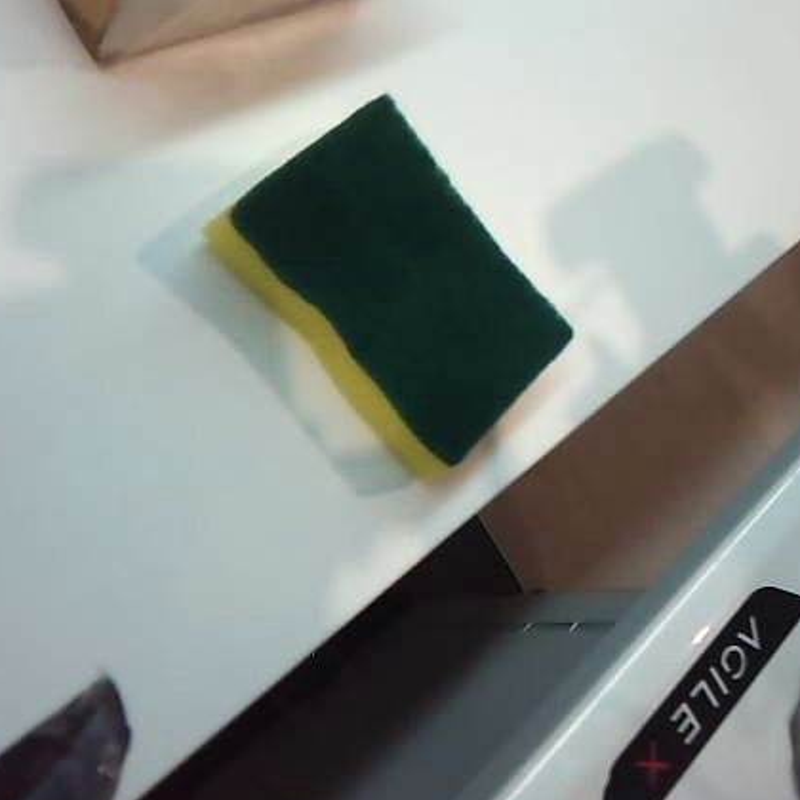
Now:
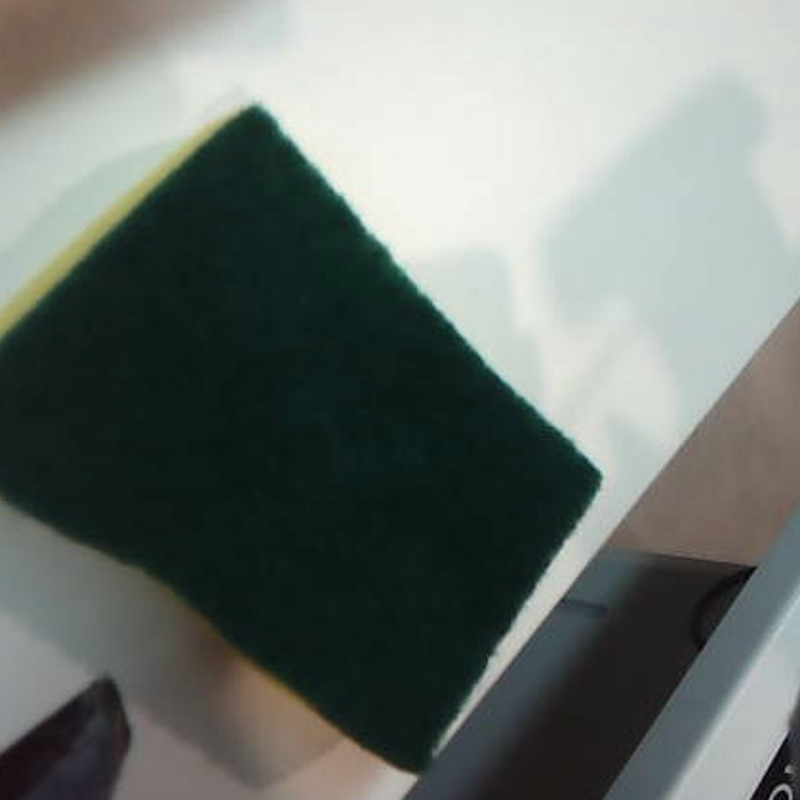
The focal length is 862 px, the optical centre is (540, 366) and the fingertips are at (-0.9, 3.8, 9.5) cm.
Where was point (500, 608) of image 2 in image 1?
[505, 389]
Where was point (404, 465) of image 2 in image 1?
[453, 297]
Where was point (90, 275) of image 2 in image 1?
[304, 159]
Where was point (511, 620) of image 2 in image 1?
[512, 400]
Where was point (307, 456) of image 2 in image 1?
[401, 276]
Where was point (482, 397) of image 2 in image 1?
[500, 268]
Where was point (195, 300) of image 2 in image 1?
[350, 182]
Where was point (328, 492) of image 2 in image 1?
[411, 298]
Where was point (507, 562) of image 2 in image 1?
[510, 365]
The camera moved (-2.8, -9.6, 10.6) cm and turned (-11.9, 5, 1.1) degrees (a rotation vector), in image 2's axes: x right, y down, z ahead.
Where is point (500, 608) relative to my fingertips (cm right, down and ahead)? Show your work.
In image 1: (505, 389)
Lens distortion: small
Corrected for the turn = (505, 389) rotated by (11.9, -5, -1.1) degrees = (426, 209)
Parallax in y = 209 − 608 = -399 px
Pixels from centre = 209 − 366 = -157 px
Depth = (focal length × move down − pixels from centre × move ahead) ÷ parallax = (862 × (-9.6) − (-157) × 10.6) ÷ (-399) = (-8275.2 − (-1664.2)) ÷ (-399) = -6611 ÷ (-399) = 16.6 cm
Right of the camera = (x − centre x) × depth ÷ focal length = (500 − 540) × 16.6 ÷ 862 = -0.8 cm
Down from the camera = (y − centre y) × depth ÷ focal length = (608 − 366) × 16.6 ÷ 862 = 4.7 cm
From the fingertips = (right, down, depth) − fingertips = (-0.8, 4.7, 16.6) − (-0.9, 3.8, 9.5) = (0.1, 0.9, 7.1) cm
Between the fingers? no
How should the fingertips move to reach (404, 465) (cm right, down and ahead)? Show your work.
In image 1: (453, 297)
Lens distortion: small
Corrected for the turn = (453, 297) rotated by (11.9, -5, -1.1) degrees = (368, 111)
Parallax in y = 111 − 465 = -354 px
Pixels from centre = 111 − 366 = -255 px
Depth = (focal length × move down − pixels from centre × move ahead) ÷ parallax = (862 × (-9.6) − (-255) × 10.6) ÷ (-354) = (-8275.2 − (-2703)) ÷ (-354) = -5572.2 ÷ (-354) = 15.7 cm
Right of the camera = (x − centre x) × depth ÷ focal length = (404 − 540) × 15.7 ÷ 862 = -2.5 cm
Down from the camera = (y − centre y) × depth ÷ focal length = (465 − 366) × 15.7 ÷ 862 = 1.8 cm
From the fingertips = (right, down, depth) − fingertips = (-2.5, 1.8, 15.7) − (-0.9, 3.8, 9.5) = (-1.6, -2.0, 6.2) cm
Between the fingers? no
